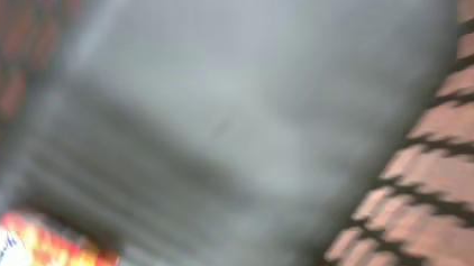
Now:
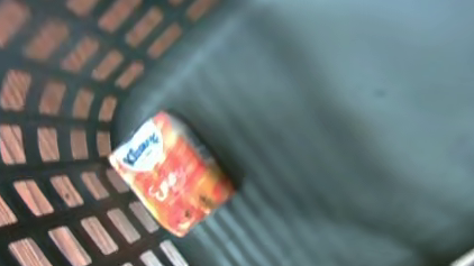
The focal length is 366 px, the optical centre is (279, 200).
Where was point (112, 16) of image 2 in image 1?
out of view
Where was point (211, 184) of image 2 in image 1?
[91, 263]
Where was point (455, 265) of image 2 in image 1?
[327, 256]
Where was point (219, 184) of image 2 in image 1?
[100, 260]
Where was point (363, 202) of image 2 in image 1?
[240, 226]
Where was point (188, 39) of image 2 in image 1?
[9, 131]
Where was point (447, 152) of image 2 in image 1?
[294, 161]
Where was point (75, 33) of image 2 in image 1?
out of view
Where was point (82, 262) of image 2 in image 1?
out of view
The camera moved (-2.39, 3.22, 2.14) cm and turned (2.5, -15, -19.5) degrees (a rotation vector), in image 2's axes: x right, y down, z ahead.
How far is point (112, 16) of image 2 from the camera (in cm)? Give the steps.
In image 1: out of view, so can't triangulate
Depth ≈ 19.5 cm
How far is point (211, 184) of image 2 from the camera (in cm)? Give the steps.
In image 1: (91, 263)
Lens distortion: small
Corrected for the turn = (91, 263) rotated by (-2.5, 15, 19.5) degrees = (186, 227)
Shift in y = 227 − 184 = 43 px
Pixels from centre = 227 − 200 = 27 px
Depth = (focal length × move down − pixels from centre × move ahead) ÷ shift = (366 × 3.22 − 27 × 2.14) ÷ 43 = (1178.52 − 57.78) ÷ 43 = 1120.74 ÷ 43 = 26.1 cm
